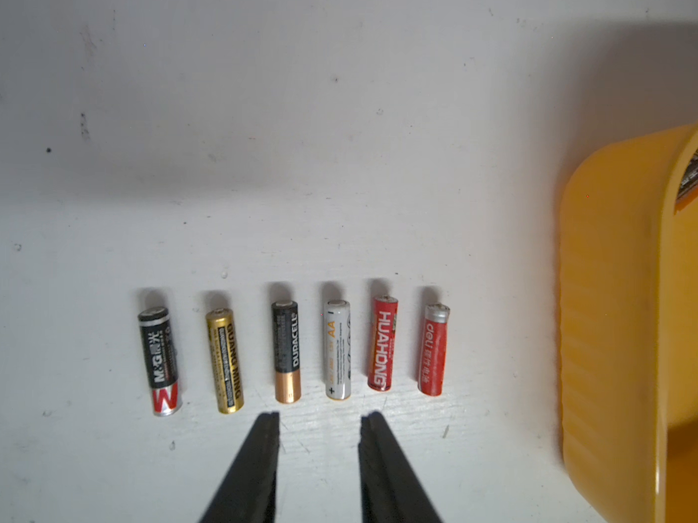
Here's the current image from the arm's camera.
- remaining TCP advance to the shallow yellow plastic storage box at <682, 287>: 13 cm
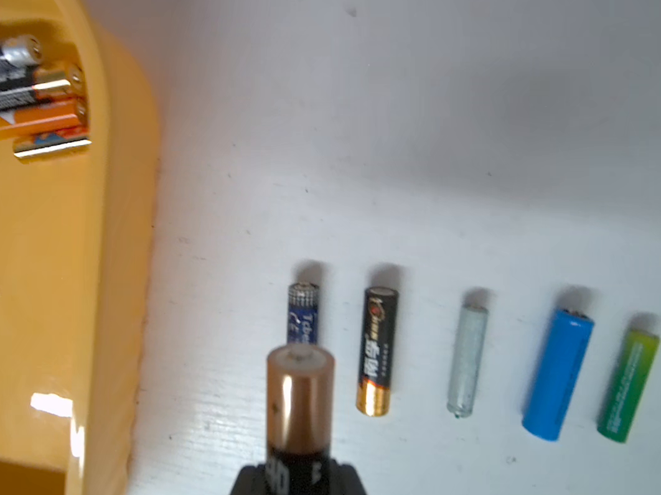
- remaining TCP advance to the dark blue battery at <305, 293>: 8 cm
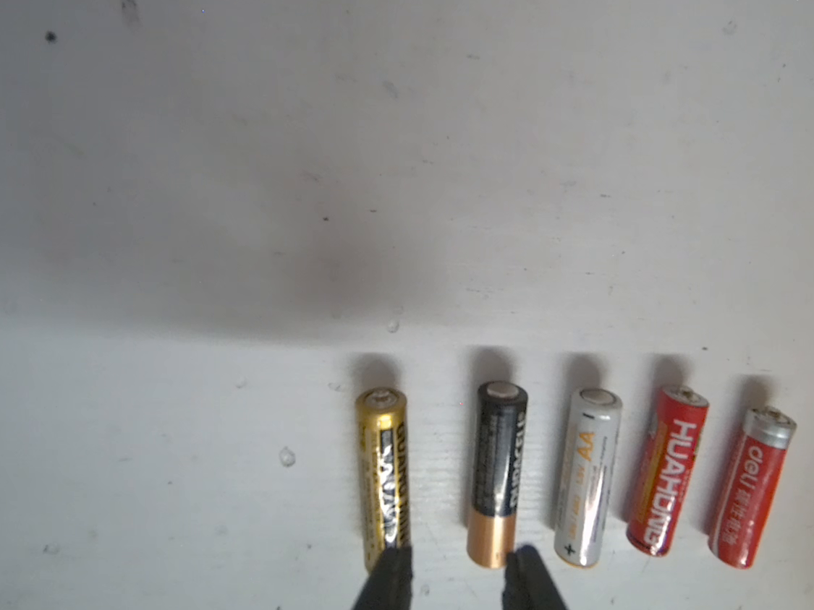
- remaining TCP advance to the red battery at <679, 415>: 5 cm
